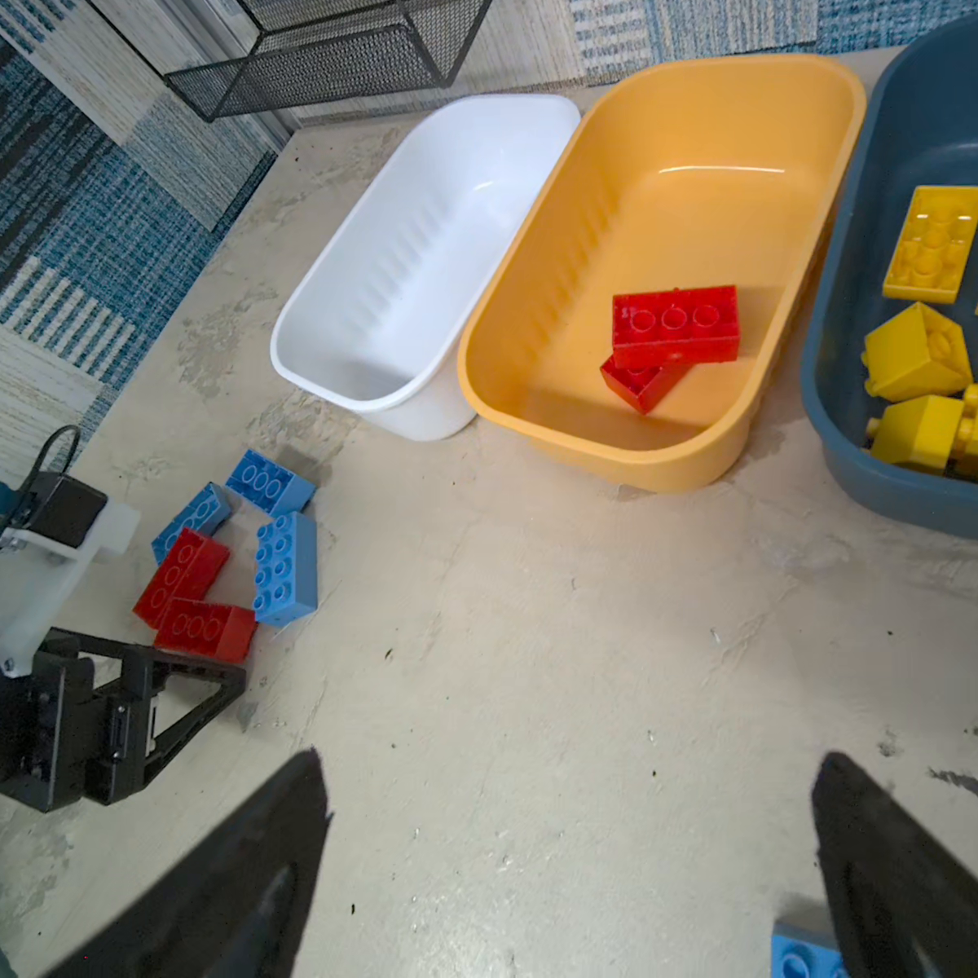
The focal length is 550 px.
Which half of the photo could you skip when looking for the blue brick @ <288, 538>, left or right?
Answer:
right
When listing objects in order starting from the image's left edge, does the blue brick @ <288, 538> come after or before the gripper?
Answer:
before
